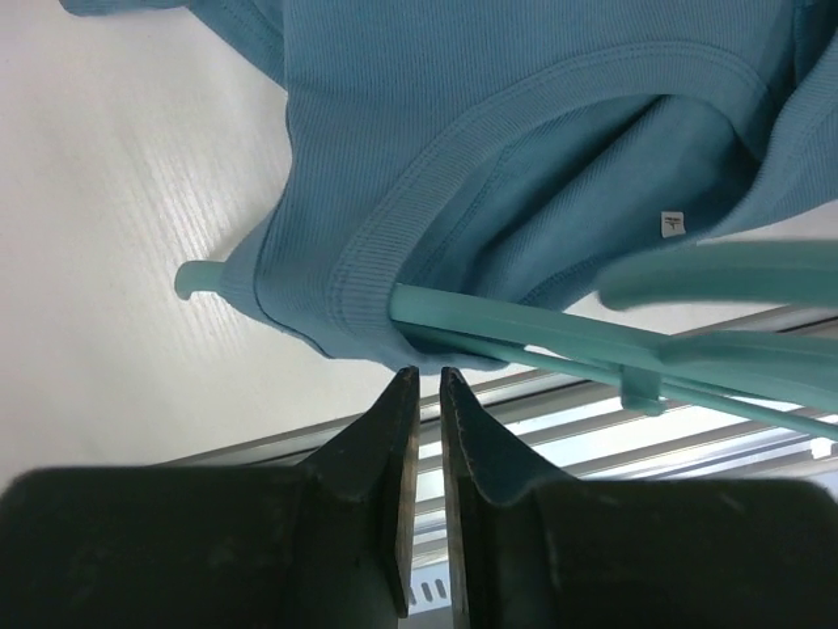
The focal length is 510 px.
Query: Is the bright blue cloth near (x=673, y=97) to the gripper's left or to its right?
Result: Going by the photo, right.
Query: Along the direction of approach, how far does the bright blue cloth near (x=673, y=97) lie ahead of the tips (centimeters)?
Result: 12.5 cm.
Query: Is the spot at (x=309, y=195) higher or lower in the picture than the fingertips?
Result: The spot at (x=309, y=195) is higher in the picture.
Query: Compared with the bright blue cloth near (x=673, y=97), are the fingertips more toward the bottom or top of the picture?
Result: The fingertips are nearer the bottom of the picture than the bright blue cloth near (x=673, y=97).
